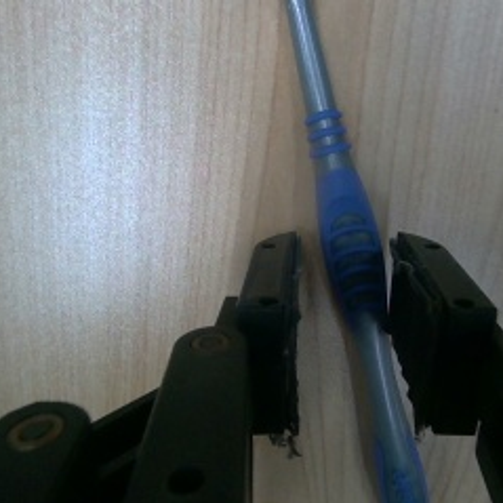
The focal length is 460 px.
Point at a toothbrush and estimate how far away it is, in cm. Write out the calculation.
Position in the image: (348, 230)
Endpoints: (326, 258), (379, 247)
Apparent size = sqrt((379 - 326)**2 + (258 - 247)**2) = 54 px
Actual size ~ 1.0 cm
Depth = focal length * actual size / apparent size = 460 * 1.0 / 54 = 8.5 cm
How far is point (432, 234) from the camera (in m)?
0.113
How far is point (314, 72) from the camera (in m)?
0.096
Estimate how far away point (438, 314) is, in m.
0.073
